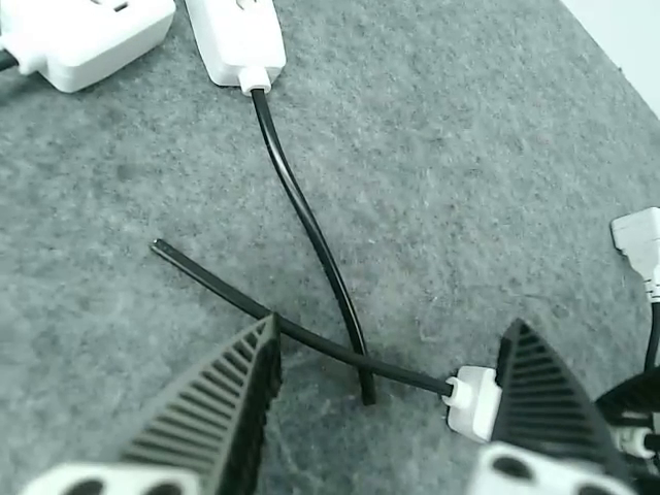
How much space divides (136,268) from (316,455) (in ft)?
0.29

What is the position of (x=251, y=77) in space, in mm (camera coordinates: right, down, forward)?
(-29, -64, 174)

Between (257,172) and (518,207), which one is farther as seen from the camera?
(518,207)

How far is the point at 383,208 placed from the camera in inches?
8.24

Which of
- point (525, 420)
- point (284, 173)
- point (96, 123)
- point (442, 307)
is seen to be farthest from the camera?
point (442, 307)

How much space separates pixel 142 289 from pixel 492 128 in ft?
0.70

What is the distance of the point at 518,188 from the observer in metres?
0.27

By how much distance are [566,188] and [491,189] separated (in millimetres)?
73

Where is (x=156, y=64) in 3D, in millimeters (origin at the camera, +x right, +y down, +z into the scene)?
(-63, -68, 171)

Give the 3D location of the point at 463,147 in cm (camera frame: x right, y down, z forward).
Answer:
(7.3, -5.4, 25.1)

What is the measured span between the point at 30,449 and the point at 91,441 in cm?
1.5

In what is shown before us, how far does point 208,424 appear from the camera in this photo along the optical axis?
8.6cm

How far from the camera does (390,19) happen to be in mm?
248

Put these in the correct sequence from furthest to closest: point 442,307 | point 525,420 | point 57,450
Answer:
point 442,307
point 57,450
point 525,420

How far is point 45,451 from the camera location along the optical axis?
12.4cm

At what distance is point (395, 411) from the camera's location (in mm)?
184

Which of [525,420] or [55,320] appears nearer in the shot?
[525,420]

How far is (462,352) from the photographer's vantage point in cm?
21.0

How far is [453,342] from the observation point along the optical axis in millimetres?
208

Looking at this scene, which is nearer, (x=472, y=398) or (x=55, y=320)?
(x=55, y=320)

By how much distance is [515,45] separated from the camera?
0.31 meters

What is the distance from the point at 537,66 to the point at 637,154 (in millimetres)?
117

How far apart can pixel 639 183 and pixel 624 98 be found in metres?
0.08
